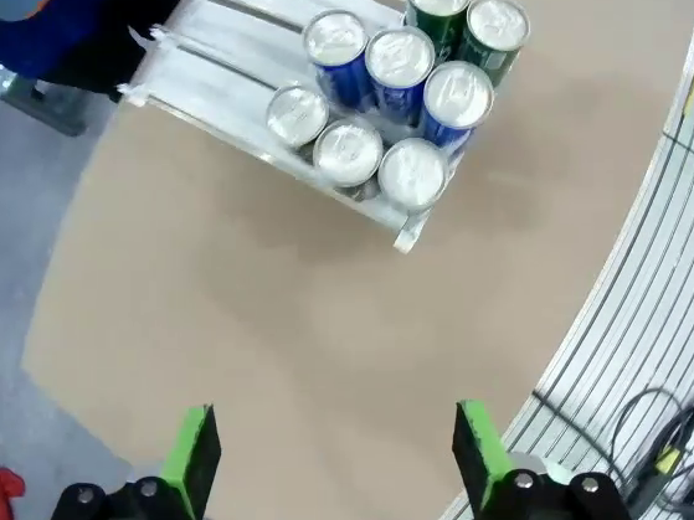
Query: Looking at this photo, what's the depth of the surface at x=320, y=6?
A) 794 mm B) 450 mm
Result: B
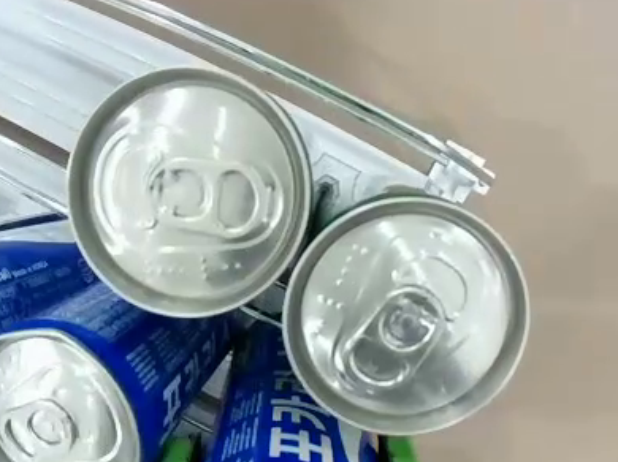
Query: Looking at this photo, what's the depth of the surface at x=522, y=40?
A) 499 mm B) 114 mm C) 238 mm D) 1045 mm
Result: C
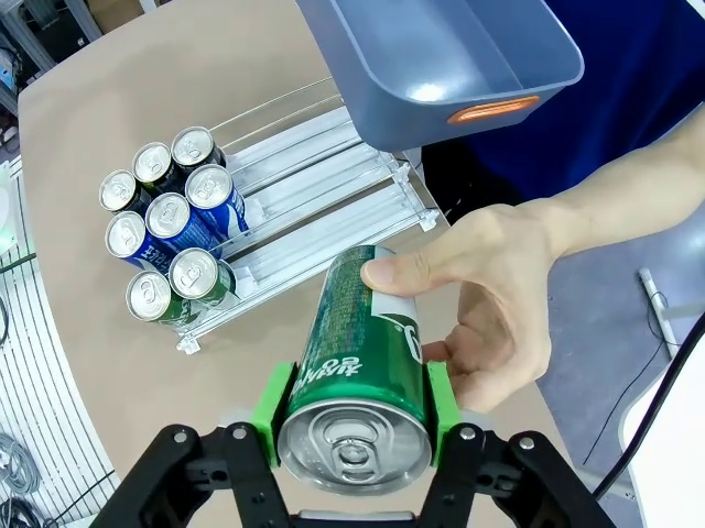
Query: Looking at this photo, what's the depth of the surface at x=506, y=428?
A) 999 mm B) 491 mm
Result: B
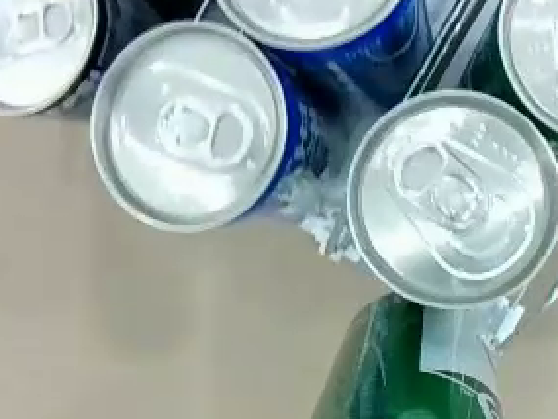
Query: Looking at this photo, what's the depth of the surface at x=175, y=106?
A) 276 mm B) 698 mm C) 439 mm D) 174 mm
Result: D
